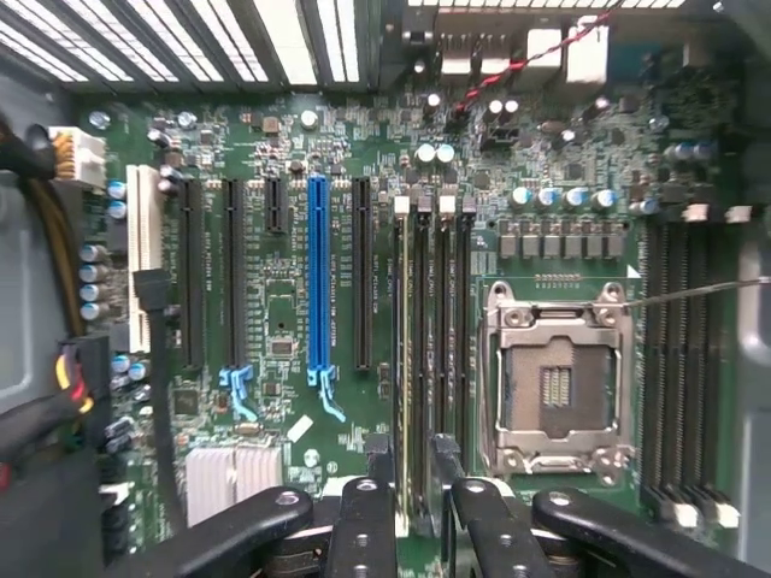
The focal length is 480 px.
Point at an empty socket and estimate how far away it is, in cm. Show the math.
Location: (555, 385)
Endpoints: (553, 472), (557, 304)
Apparent span = sqrt((557 - 553)**2 + (472 - 304)**2) = 168 px
Real span ~ 8.3 cm
Depth = focal length * real span / apparent span = 480 * 8.3 / 168 = 23.7 cm
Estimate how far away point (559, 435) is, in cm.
23.2
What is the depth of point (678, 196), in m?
0.228
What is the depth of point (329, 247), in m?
0.226
